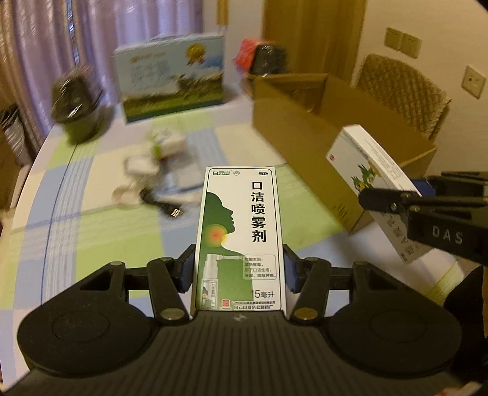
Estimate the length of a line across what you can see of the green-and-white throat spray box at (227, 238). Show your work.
Actual size ≈ 5.3 cm
Edge pixels: (197, 237), (282, 240)
Size in pixels = sqrt((282 - 197)^2 + (240 - 237)^2) = 85 px
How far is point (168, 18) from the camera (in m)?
1.024
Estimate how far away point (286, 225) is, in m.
0.338
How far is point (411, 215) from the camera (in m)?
0.106
